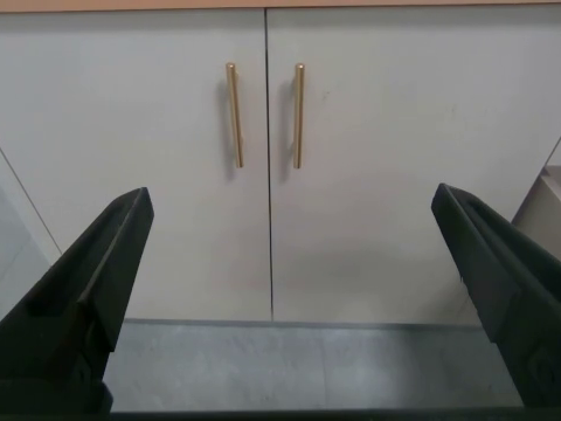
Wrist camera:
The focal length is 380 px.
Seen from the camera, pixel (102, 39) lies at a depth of 42.6 cm.
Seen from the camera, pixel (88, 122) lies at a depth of 49.9 cm.
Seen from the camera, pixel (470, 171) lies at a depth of 55.7 cm.
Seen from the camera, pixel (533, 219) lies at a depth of 60.0 cm.
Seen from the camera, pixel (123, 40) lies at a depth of 42.7 cm.
